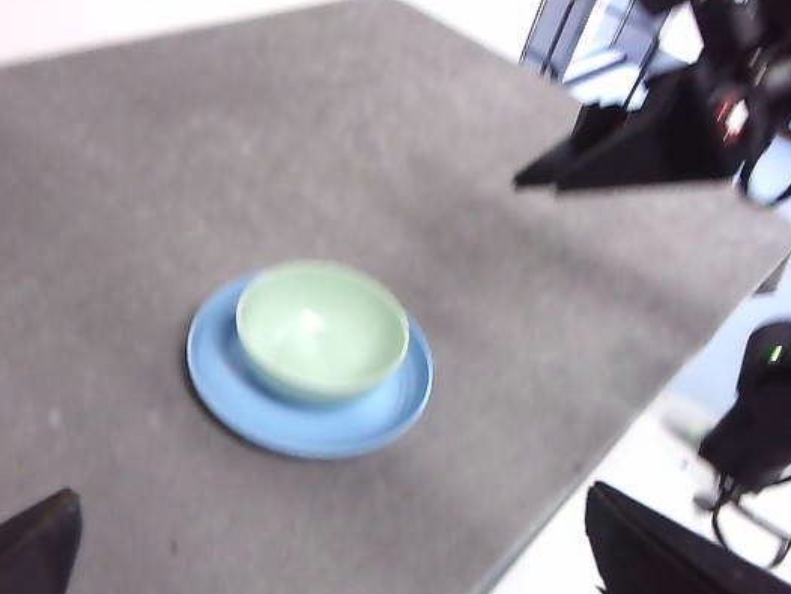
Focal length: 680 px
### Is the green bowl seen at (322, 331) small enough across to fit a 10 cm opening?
no

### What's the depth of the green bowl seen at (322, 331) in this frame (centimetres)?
58.7

